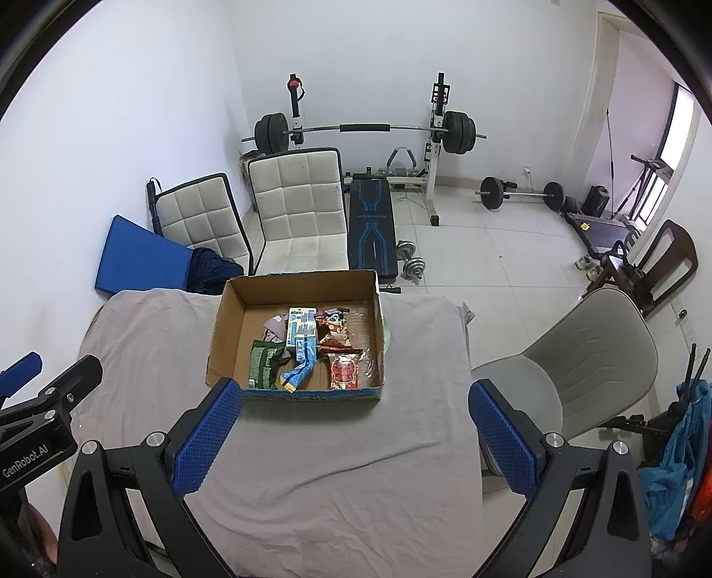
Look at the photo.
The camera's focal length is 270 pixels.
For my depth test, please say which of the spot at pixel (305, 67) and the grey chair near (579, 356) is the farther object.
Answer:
It's the spot at pixel (305, 67).
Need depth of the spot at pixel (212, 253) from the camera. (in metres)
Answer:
Maybe 1.093 m.
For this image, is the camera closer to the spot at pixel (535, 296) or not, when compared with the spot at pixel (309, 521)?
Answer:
no
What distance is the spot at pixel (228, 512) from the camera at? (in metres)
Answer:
Close to 0.355 m.
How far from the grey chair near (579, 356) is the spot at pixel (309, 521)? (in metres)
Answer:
Roughly 0.851 m in a straight line.
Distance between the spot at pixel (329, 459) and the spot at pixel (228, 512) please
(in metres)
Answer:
I'd say 0.235 m.
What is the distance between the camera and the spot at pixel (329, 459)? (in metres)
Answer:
The camera is 0.432 m from the spot at pixel (329, 459).
